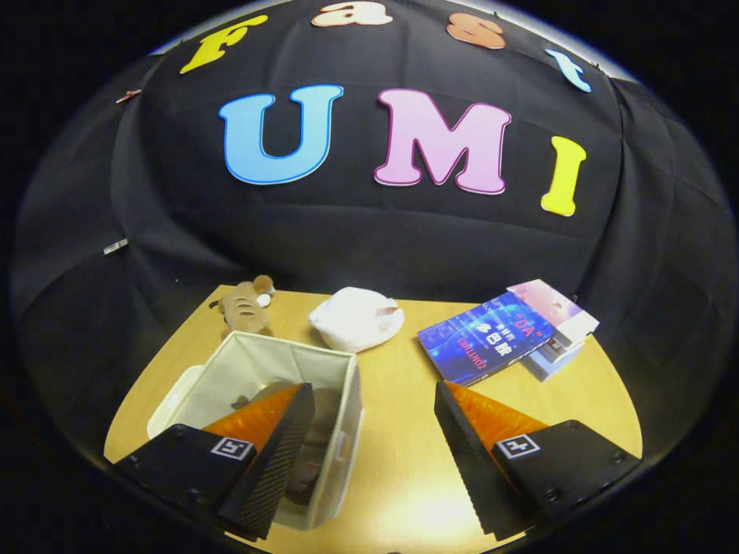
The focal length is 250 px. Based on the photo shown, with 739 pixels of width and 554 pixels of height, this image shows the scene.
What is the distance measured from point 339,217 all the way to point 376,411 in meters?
0.528

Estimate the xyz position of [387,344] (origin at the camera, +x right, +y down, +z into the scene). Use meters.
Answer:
(0.040, 0.172, 0.544)

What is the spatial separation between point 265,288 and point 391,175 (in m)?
0.472

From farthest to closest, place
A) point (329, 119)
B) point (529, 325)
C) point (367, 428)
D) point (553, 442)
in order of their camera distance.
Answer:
point (329, 119), point (529, 325), point (367, 428), point (553, 442)

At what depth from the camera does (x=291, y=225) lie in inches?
26.04

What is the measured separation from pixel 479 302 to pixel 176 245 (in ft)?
3.497

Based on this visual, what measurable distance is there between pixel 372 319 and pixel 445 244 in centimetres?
35.6

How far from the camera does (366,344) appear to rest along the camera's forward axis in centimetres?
47.7

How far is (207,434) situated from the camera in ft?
0.214

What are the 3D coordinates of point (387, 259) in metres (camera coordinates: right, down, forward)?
(0.051, -0.056, 0.708)

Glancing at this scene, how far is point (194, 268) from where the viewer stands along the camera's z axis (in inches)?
28.67

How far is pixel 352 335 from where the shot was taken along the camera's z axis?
0.458 metres

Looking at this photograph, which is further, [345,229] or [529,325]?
[345,229]

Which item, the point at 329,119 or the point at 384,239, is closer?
the point at 329,119

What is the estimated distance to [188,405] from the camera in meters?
0.219

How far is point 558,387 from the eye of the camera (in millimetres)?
384

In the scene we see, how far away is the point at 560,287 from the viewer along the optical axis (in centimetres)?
78.3
